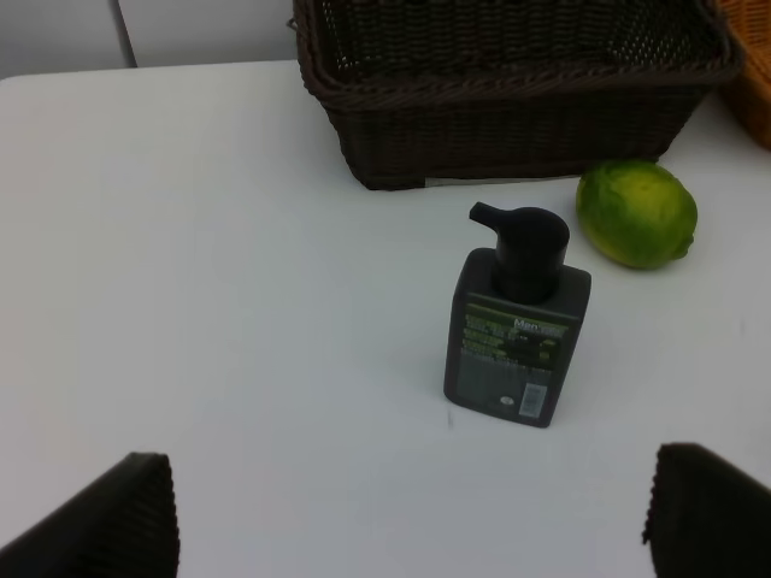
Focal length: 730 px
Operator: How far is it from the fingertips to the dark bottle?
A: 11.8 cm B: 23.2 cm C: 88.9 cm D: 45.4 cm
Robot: B
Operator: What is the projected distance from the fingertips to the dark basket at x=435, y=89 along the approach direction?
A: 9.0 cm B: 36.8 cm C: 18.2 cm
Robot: B
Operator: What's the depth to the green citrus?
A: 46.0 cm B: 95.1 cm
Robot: A
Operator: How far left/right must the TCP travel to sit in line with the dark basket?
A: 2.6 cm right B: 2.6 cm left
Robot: A
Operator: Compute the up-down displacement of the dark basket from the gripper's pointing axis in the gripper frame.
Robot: 1.4 cm up.
